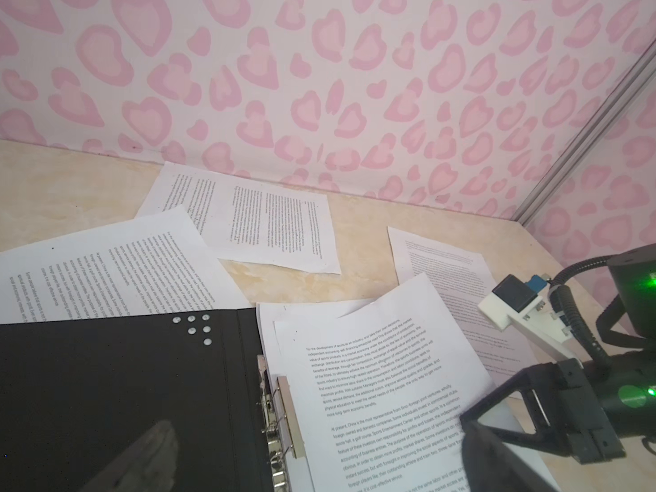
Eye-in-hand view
Judging by eye, the paper near column 268, row 224 is 19.1 inches from the camera.
The left-right offset of the paper near column 268, row 224 with respect to the end effector is 2.8 inches to the left.
